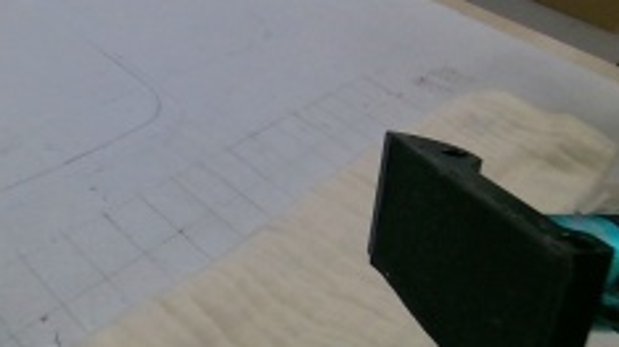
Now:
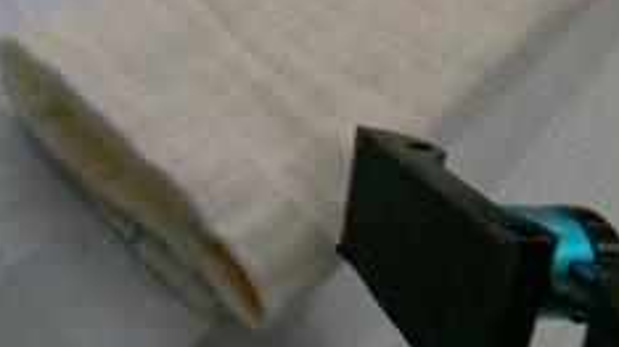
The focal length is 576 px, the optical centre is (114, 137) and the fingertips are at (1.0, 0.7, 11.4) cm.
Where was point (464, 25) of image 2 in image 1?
[406, 326]
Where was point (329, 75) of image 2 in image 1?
out of view
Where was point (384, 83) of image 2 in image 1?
out of view
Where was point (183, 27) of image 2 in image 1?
[194, 339]
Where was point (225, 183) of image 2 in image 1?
out of view
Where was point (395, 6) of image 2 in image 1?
[352, 313]
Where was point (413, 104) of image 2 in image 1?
out of view
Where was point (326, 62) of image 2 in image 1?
out of view
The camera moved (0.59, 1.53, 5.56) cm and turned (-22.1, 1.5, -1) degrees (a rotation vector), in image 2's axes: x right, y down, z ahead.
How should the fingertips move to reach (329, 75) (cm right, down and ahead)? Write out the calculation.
Same point in image 1: out of view, so can't triangulate
Depth by eye ~ 11.1 cm
Right of the camera = (x - centre x) * depth / focal length = (329 - 114) * 11.1 / 576 = 4.1 cm
Down from the camera = (y - centre y) * depth / focal length = (75 - 137) * 11.1 / 576 = -1.2 cm
From the fingertips = (right, down, depth) - fingertips = (4.1, -1.2, 11.1) - (1.0, 0.7, 11.4) = (3.1, -1.9, -0.3) cm
Would the fingertips close on that exact spot? no
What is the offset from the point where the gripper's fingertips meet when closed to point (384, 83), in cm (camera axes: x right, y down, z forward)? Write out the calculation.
Same point in image 1: out of view, so can't triangulate
Depth by eye ~ 10.8 cm
Right of the camera = (x - centre x) * depth / focal length = (384 - 114) * 10.8 / 576 = 5.1 cm
Down from the camera = (y - centre y) * depth / focal length = (83 - 137) * 10.8 / 576 = -1.0 cm
From the fingertips = (right, down, depth) - fingertips = (5.1, -1.0, 10.8) - (1.0, 0.7, 11.4) = (4.1, -1.7, -0.6) cm
Would the fingertips close on that exact spot? no
